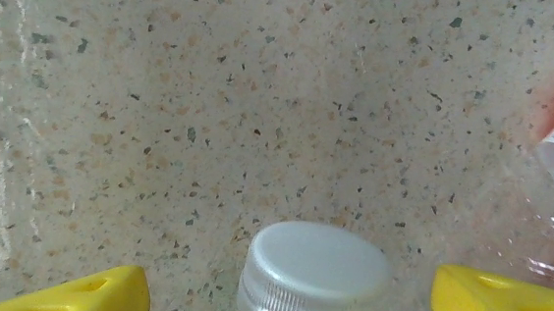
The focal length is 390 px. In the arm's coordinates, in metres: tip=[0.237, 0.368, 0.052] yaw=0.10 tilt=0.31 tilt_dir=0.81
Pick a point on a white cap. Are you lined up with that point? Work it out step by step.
White cap: at (313, 280)
Spot straight below the gripper: (289, 283)
Gap right in the picture ≈ 0.005 m
Gap up in the picture ≈ 0.001 m
Picture right, in the arm's axes = (cos(yaw), sin(yaw)) = (cos(0.10), sin(0.10)) = (0.995, 0.100)
Picture up, in the arm's axes = (-sin(yaw), cos(yaw)) = (-0.100, 0.995)
Move = gap right × picture right + gap up × picture up = 0.005 × (0.995, 0.100) + 0.001 × (-0.100, 0.995) = (0.005, 0.001) m
New position = tip + move = (0.237, 0.368) + (0.005, 0.001) = (0.242, 0.369) m
Length of the move = √(0.005² + 0.001²) = 0.005 m
Lined up (within 0.02 m)? 0.005 < 0.02, so yes
